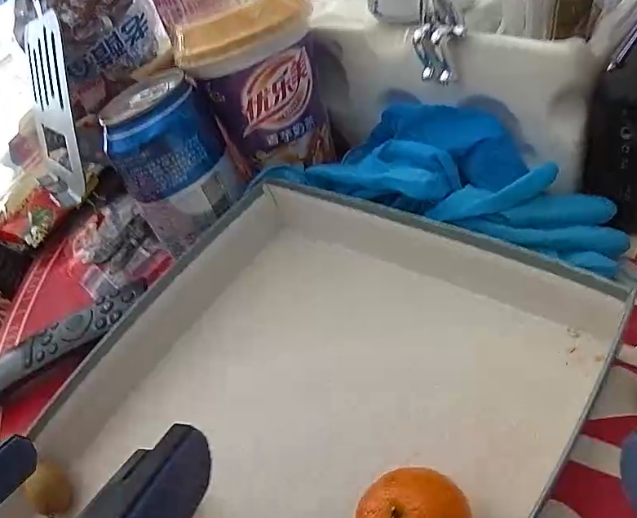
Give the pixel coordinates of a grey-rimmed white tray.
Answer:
(598, 372)

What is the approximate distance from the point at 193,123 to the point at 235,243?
0.07 m

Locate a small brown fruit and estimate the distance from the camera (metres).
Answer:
(49, 486), 0.204 metres

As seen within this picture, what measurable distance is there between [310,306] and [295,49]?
137 mm

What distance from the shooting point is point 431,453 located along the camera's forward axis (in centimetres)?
17.9

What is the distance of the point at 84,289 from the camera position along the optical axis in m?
0.32

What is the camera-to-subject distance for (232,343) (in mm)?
254

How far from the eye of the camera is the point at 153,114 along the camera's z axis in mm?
242

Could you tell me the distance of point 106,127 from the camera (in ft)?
0.81

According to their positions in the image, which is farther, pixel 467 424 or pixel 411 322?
pixel 411 322

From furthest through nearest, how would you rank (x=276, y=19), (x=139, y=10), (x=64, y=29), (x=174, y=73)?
(x=139, y=10) > (x=64, y=29) > (x=174, y=73) > (x=276, y=19)

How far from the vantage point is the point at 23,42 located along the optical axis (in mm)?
366

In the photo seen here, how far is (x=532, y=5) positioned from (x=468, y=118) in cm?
6.6

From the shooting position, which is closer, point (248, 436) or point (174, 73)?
point (248, 436)

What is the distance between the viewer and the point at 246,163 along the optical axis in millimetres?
300

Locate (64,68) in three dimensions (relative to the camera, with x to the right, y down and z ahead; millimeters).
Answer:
(-162, -116, 269)

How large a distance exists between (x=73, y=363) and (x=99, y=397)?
6.5 centimetres

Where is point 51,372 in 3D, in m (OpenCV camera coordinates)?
(-0.179, 0.070, 0.293)

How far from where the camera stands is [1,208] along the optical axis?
42.9 centimetres
